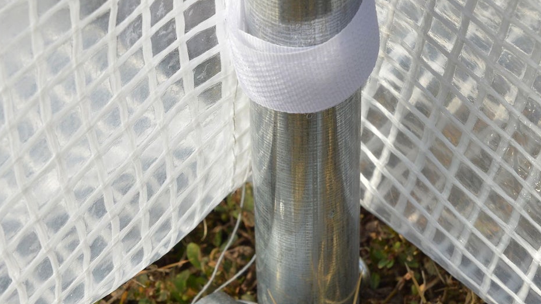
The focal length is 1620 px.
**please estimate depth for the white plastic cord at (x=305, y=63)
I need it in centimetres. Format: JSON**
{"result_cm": 36.5}

